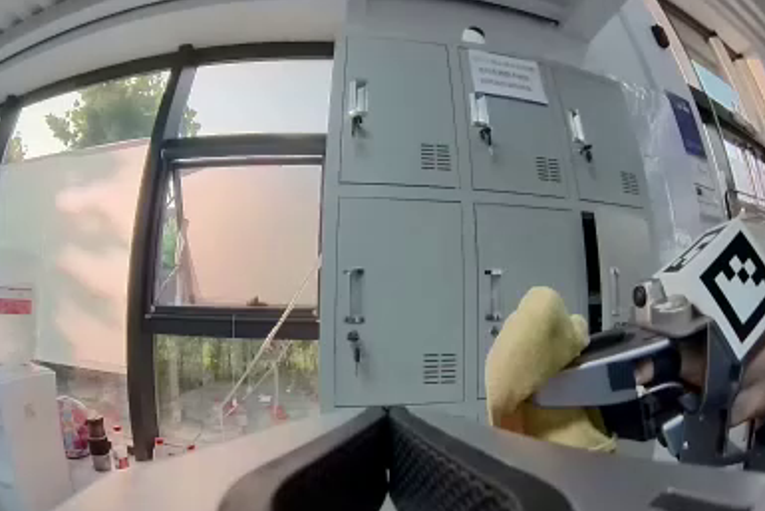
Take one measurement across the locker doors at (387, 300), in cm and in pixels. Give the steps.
Real size ≈ 25.0 cm
Edge pixels: (338, 300), (461, 300)
Apparent size = 461 − 338 = 123 px
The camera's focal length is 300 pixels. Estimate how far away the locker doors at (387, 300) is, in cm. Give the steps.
Distance from the camera = focal length × real size / apparent size = 300 × 25.0 / 123 = 61.0 cm
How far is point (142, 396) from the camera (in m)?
1.15
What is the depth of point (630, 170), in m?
0.69
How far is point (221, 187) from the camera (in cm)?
137.5
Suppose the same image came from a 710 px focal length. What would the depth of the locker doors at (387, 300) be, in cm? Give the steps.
Distance from the camera = focal length × real size / apparent size = 710 × 25.0 / 123 = 144.3 cm
